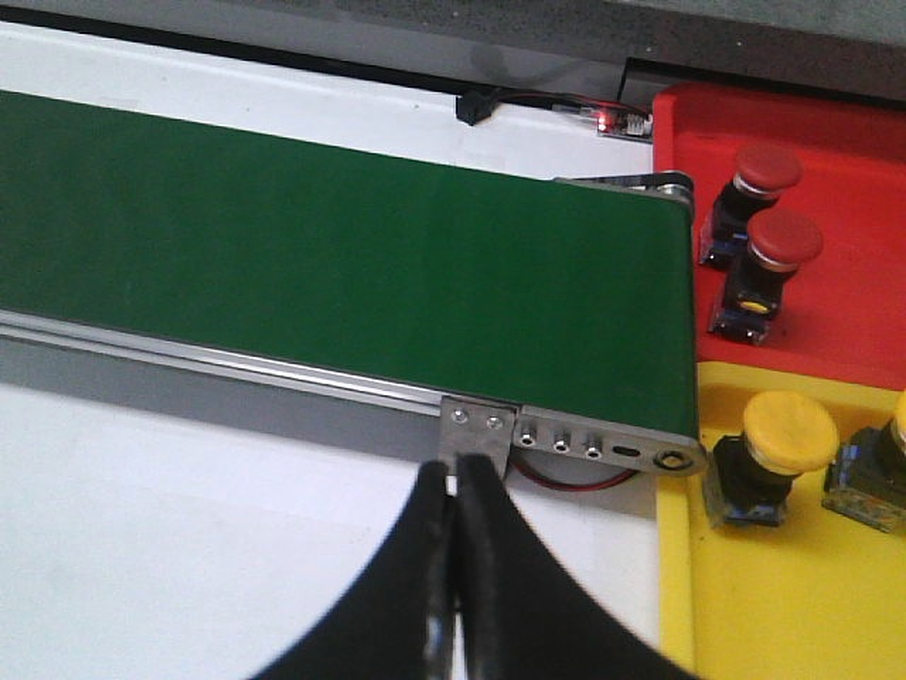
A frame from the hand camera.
Prompt: Does the yellow button at x=790, y=431 fit in 80 millimeters of space side to side? Return a boolean.
Response: True

